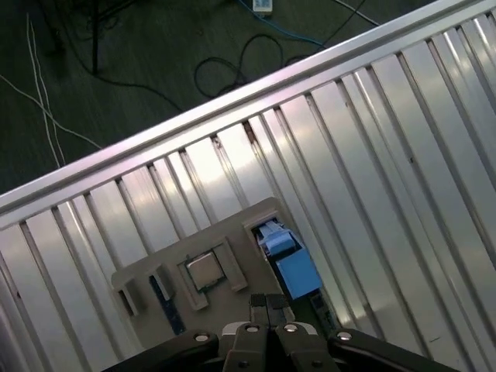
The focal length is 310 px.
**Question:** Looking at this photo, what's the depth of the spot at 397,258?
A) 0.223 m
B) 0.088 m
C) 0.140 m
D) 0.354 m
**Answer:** D)

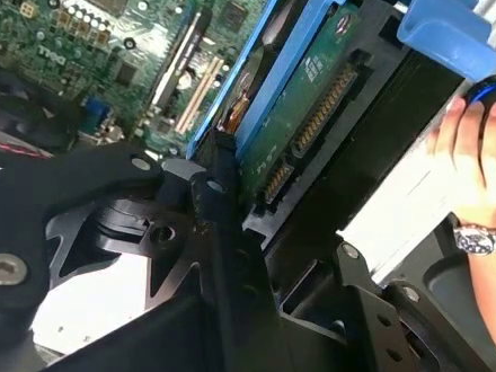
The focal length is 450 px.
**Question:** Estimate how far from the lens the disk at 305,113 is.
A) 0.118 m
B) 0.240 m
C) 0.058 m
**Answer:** A)

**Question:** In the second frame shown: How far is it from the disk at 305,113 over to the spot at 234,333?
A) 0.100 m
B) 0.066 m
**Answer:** B)

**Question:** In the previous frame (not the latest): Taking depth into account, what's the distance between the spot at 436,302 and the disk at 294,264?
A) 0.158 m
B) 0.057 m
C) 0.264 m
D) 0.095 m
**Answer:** C)

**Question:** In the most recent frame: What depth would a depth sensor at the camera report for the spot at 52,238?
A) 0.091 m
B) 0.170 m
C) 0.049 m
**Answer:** A)

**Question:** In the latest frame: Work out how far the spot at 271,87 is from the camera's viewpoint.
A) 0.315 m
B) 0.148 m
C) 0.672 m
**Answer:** B)

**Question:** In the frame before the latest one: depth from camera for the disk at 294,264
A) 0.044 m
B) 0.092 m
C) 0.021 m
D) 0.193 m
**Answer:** D)

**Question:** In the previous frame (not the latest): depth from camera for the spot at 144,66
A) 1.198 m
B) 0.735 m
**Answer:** A)

